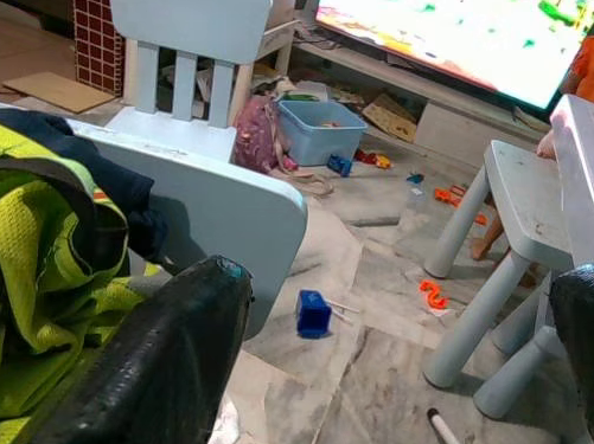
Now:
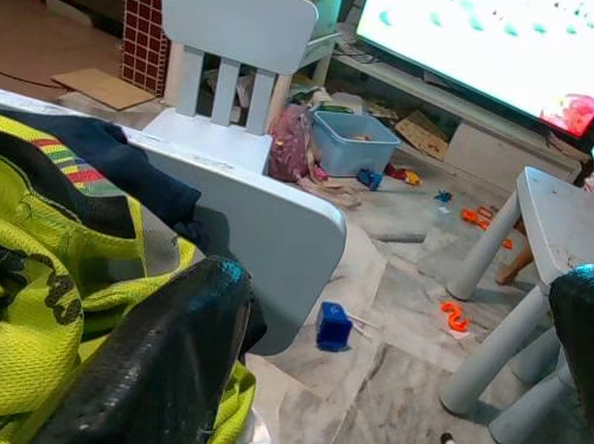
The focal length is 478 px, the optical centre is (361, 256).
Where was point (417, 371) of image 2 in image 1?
[400, 351]
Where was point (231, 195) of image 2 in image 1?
[187, 182]
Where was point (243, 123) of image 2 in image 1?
[206, 117]
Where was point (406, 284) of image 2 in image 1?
[383, 267]
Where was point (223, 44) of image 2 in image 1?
[178, 37]
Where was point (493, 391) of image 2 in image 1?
[476, 363]
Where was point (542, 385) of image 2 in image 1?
[522, 353]
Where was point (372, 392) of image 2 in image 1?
[357, 375]
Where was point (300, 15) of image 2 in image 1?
[253, 2]
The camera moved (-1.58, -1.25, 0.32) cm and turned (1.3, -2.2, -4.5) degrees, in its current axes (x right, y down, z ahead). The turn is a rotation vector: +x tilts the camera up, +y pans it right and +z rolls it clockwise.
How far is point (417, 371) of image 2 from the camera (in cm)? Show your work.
In image 1: (400, 351)
Lens distortion: small
With the camera's turn undone = (400, 351) rotated by (-1.3, 2.2, 4.5) degrees = (411, 366)
Disparity in x = 411 - 417 = -6 px, too small to triangulate
Depth ~ 114.7 cm
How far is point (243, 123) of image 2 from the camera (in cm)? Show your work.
In image 1: (206, 117)
Lens distortion: small
With the camera's turn undone = (206, 117) rotated by (-1.3, 2.2, 4.5) degrees = (238, 119)
Disparity in x = 238 - 243 = -5 px, too small to triangulate
Depth ~ 146.6 cm
